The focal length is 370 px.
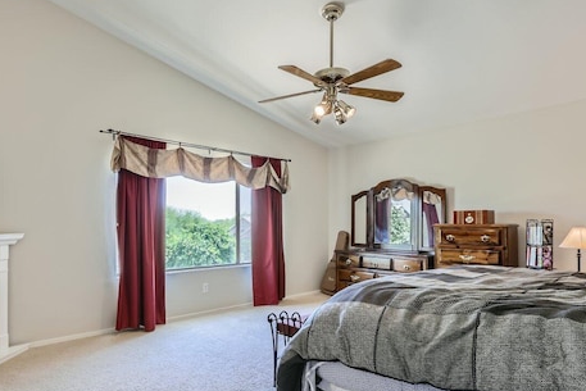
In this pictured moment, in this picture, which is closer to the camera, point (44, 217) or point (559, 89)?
point (44, 217)

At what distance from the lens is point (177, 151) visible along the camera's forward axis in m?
4.14

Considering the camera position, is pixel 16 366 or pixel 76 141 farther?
pixel 76 141

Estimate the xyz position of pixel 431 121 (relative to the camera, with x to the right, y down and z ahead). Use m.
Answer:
(1.68, -0.90, 4.87)

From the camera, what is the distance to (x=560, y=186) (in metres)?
4.14

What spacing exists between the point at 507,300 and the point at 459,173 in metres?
3.51

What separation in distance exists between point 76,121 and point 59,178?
0.60m

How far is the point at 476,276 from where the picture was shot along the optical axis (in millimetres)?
2480

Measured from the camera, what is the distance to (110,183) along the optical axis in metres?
3.72

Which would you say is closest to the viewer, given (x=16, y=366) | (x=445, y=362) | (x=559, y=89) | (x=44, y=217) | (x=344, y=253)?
(x=445, y=362)

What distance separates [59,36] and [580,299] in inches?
172

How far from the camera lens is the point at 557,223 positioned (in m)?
4.13

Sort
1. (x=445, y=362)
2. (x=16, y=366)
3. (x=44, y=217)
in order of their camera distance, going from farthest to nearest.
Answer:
(x=44, y=217) > (x=16, y=366) > (x=445, y=362)

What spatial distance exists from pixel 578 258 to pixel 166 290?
4150mm

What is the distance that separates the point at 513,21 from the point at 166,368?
379cm

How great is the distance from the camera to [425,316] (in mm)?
1512

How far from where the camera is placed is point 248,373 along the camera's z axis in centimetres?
268

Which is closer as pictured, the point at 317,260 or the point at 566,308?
the point at 566,308

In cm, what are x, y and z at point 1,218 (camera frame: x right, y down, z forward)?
(-256, 20, 296)

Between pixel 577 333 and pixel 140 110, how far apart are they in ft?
13.2

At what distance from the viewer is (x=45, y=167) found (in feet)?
10.7

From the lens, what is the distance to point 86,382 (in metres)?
2.41

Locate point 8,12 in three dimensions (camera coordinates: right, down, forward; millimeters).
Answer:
(-2551, -1641, 3140)
